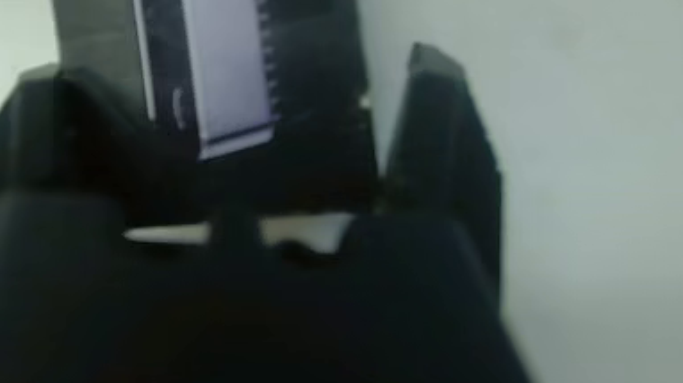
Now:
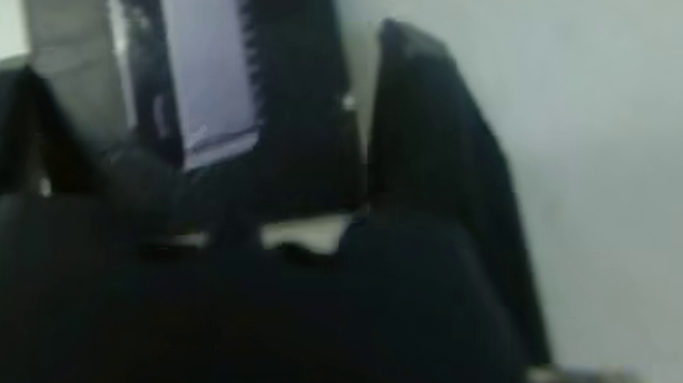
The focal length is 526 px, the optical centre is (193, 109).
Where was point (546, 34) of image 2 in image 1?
[542, 28]
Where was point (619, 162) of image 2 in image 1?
[603, 150]
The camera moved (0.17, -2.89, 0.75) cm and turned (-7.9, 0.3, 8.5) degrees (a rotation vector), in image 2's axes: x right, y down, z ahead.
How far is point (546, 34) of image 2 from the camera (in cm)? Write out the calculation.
Match in image 1: (542, 28)
Lens distortion: small
With the camera's turn undone = (542, 28) rotated by (7.9, -0.3, -8.5) degrees = (530, -101)
Parallax in y = -101 - 34 = -135 px
Pixels from centre = -101 - 109 = -210 px
Depth = (focal length · move down - pixels from centre · move ahead) / parallax = (526 · (-2.89) - (-210) · 0.75) / (-135) = (-1520.14 - (-157.5)) / (-135) = -1362.64 / (-135) = 10.1 cm
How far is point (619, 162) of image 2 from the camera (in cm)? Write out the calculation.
Match in image 1: (603, 150)
Lens distortion: small
With the camera's turn undone = (603, 150) rotated by (7.9, -0.3, -8.5) degrees = (598, 17)
Parallax in y = 17 - 162 = -145 px
Pixels from centre = 17 - 109 = -92 px
Depth = (focal length · move down - pixels from centre · move ahead) / parallax = (526 · (-2.89) - (-92) · 0.75) / (-145) = (-1520.14 - (-69)) / (-145) = -1451.14 / (-145) = 10.0 cm
